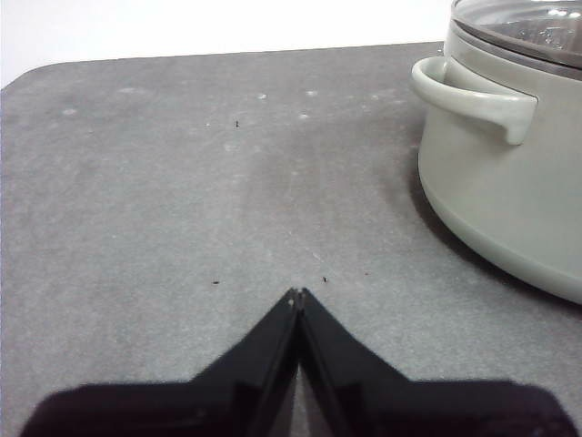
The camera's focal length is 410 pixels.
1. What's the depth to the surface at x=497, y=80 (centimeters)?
21 centimeters
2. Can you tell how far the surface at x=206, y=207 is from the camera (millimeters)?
346 millimeters
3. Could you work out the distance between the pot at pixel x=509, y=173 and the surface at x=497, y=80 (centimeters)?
5 centimeters
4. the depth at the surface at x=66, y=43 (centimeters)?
67 centimeters
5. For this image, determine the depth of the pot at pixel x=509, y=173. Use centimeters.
22 centimeters
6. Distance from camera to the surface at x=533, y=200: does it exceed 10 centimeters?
yes
